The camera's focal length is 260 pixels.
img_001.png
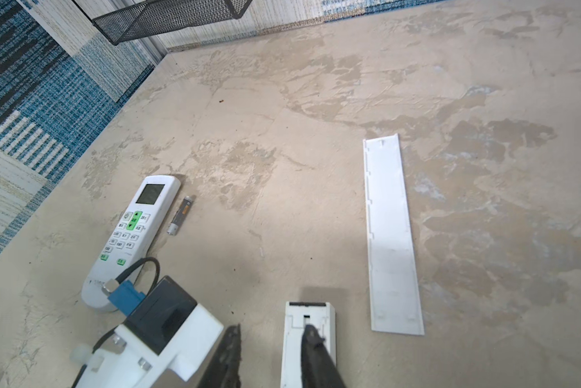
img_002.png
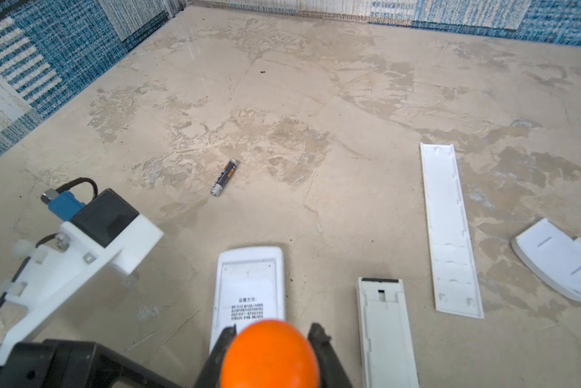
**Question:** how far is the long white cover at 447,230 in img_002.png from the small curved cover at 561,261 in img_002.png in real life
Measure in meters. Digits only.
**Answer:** 0.072

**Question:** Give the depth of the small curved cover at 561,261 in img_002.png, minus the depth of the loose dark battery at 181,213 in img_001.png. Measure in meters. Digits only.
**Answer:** -0.100

